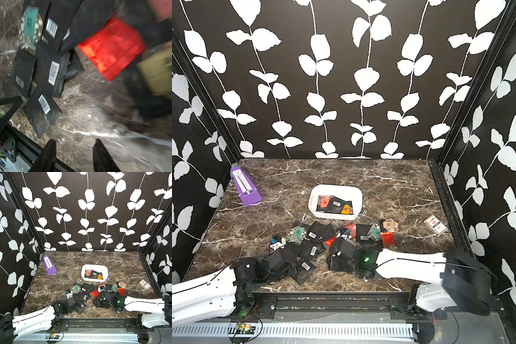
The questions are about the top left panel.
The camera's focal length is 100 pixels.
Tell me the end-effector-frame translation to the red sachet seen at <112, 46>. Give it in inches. Right: 1.8 inches, up: 2.9 inches, forward: 2.4 inches
